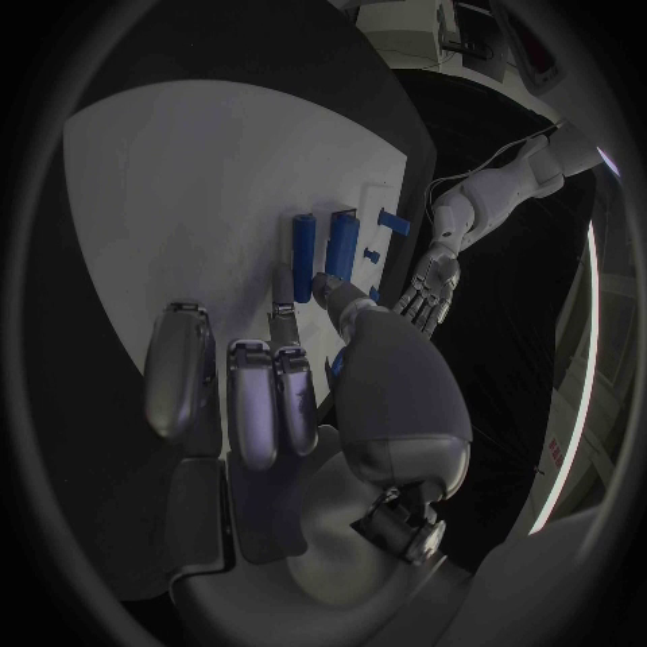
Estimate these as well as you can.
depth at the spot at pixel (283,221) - 0.126 metres
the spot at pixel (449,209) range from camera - 0.318 metres
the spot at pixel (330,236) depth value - 0.148 metres
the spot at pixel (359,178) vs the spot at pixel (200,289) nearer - The spot at pixel (200,289)
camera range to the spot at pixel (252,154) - 0.086 metres
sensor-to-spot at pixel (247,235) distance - 0.108 metres
